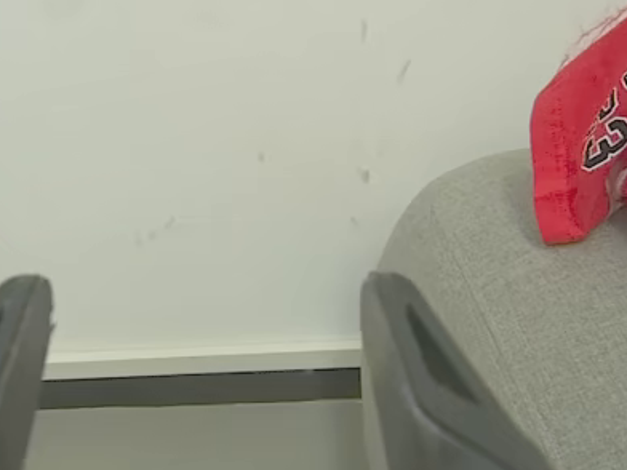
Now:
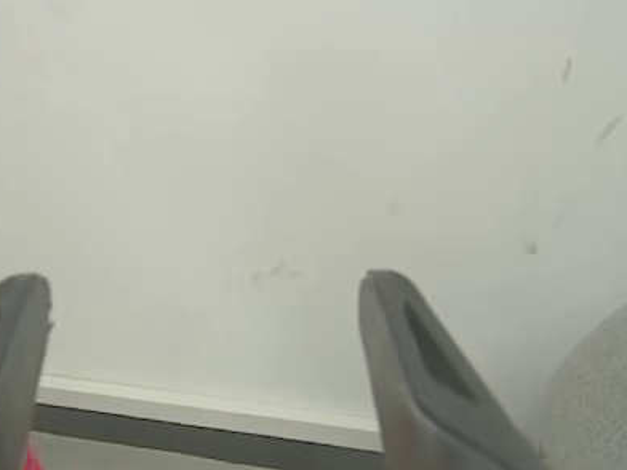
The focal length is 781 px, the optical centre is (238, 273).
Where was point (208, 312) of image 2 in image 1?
[118, 272]
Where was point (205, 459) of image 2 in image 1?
[135, 406]
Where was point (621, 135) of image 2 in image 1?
[409, 73]
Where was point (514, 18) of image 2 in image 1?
out of view
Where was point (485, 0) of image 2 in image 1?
out of view
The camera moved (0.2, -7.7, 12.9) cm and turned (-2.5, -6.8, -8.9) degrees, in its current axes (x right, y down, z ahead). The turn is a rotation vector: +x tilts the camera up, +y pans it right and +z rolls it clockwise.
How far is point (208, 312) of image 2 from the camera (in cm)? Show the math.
Same point in image 1: (118, 272)
Lens distortion: small
Corrected for the turn = (118, 272) rotated by (2.5, 6.8, 8.9) degrees = (215, 227)
Parallax in y = 227 - 312 = -85 px
Pixels from centre = 227 - 273 = -46 px
Depth = (focal length * move down - pixels from centre * move ahead) / parallax = (781 * (-7.7) - (-46) * 12.9) / (-85) = (-6013.7 - (-593.4)) / (-85) = -5420.3 / (-85) = 63.8 cm
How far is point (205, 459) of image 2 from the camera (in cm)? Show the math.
Same point in image 1: (135, 406)
Lens distortion: small
Corrected for the turn = (135, 406) rotated by (2.5, 6.8, 8.9) degrees = (212, 360)
Parallax in y = 360 - 459 = -99 px
Pixels from centre = 360 - 273 = 87 px
Depth = (focal length * move down - pixels from centre * move ahead) / parallax = (781 * (-7.7) - 87 * 12.9) / (-99) = (-6013.7 - 1122.3) / (-99) = -7136 / (-99) = 72.1 cm
